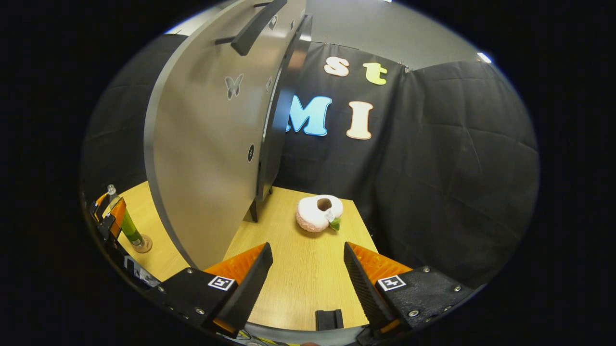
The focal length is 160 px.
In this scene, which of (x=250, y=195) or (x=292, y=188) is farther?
(x=292, y=188)

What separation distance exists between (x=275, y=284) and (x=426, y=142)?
964 mm

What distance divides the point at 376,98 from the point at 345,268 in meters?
1.086

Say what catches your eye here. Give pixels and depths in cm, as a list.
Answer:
- light wooden table [308, 278]: 31.3 cm
- pink-and-white plush toy [318, 213]: 48.5 cm

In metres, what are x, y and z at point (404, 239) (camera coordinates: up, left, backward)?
(-0.394, -0.525, -0.656)

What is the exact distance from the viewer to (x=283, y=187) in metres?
0.904

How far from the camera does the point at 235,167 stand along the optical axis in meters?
0.232

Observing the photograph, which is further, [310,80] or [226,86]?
[310,80]

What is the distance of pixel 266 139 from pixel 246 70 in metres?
0.248

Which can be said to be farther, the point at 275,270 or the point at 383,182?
the point at 383,182

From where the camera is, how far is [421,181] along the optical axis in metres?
0.656

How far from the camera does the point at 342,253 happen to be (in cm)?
42.7

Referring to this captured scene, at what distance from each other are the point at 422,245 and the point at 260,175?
828 mm

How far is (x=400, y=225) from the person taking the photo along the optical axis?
711 mm

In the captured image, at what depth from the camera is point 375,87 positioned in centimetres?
83.2

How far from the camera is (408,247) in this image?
2.007ft

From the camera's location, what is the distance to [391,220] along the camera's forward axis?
0.768m

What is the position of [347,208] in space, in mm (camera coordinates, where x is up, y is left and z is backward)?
(-182, -191, -725)
